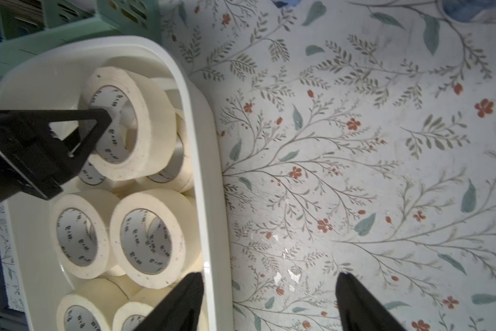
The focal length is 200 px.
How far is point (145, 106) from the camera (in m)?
0.207
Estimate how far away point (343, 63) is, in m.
0.236
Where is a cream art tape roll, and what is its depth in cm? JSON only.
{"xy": [150, 263], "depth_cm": 26.9}
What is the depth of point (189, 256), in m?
0.241
